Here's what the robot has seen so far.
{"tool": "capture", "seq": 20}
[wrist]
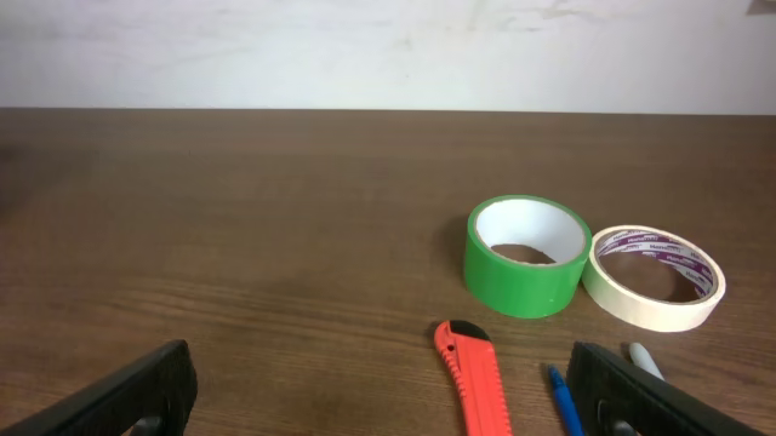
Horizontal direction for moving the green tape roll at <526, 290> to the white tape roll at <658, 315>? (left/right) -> right
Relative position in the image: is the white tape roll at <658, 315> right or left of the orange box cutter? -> right
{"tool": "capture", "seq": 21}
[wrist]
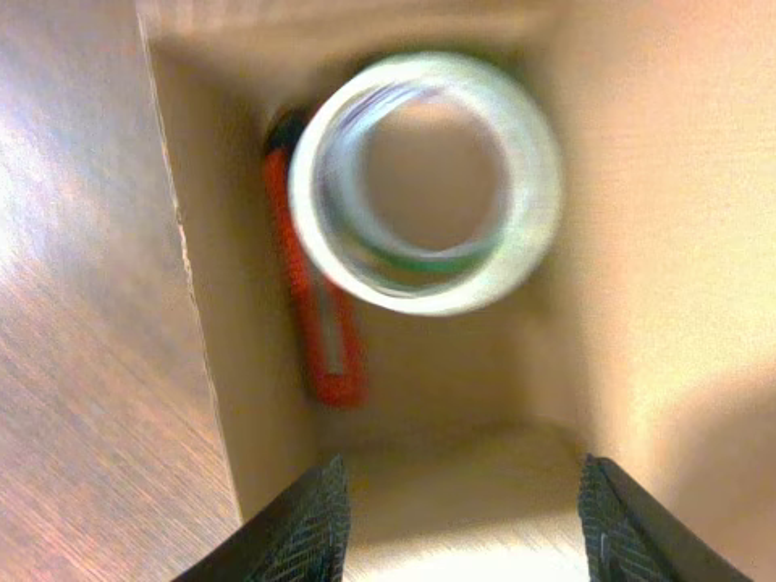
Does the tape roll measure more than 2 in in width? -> yes
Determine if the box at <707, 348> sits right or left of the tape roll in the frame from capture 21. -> right
